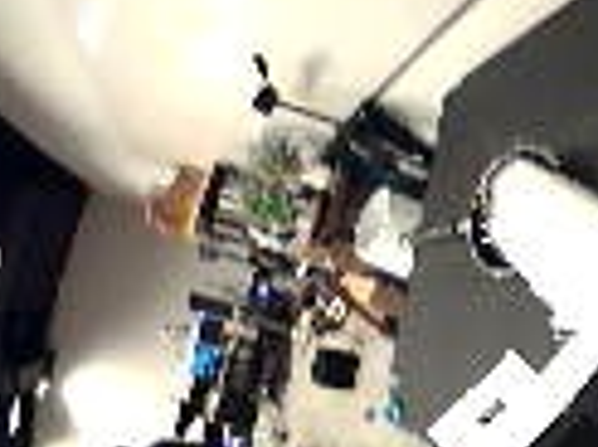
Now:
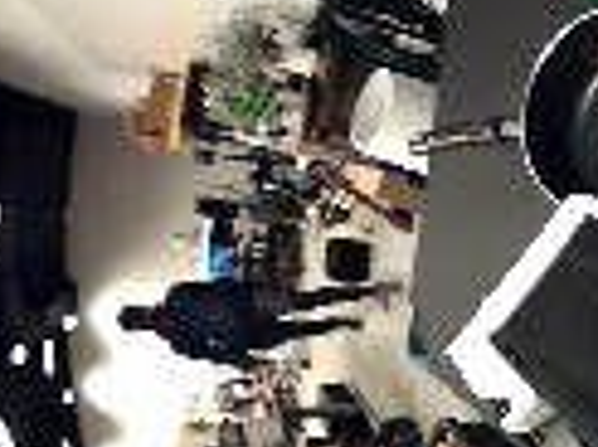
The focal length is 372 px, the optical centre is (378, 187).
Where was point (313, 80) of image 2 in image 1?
[325, 192]
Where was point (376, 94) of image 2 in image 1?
[376, 208]
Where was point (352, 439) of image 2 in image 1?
out of view
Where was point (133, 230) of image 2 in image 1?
[124, 315]
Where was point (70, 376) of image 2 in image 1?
[30, 443]
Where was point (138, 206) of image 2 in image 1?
[133, 293]
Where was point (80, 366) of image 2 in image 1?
[42, 436]
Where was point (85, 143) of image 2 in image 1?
[92, 223]
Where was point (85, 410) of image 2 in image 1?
out of view
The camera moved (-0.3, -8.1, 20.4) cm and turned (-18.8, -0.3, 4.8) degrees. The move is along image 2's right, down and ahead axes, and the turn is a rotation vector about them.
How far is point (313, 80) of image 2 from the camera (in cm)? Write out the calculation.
Same point in image 1: (325, 192)
Lens distortion: small
Corrected for the turn = (325, 192) rotated by (18.8, 0.3, -4.8) degrees = (320, 71)
Disparity in y = 71 − 80 = -9 px, too small to triangulate
Depth ≈ 139.8 cm
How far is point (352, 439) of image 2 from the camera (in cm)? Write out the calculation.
Same point in image 1: out of view, so can't triangulate
Depth ≈ 286.3 cm
